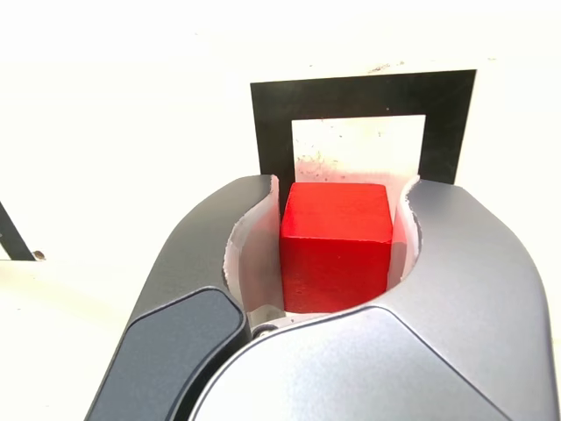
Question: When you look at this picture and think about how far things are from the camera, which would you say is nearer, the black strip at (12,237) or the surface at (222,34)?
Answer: surface at (222,34)

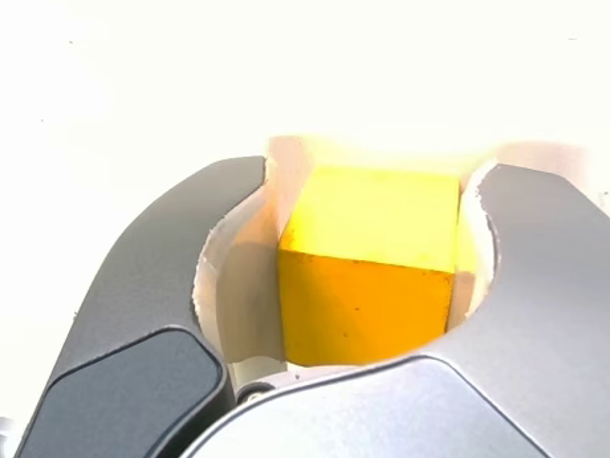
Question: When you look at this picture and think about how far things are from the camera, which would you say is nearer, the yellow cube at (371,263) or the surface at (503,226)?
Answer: surface at (503,226)

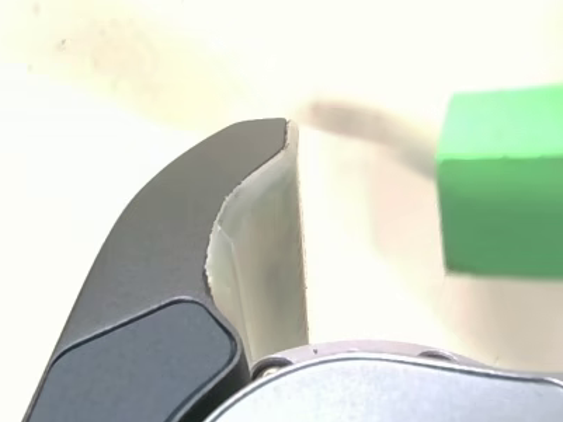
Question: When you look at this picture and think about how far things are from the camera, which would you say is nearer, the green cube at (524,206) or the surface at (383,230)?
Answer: green cube at (524,206)

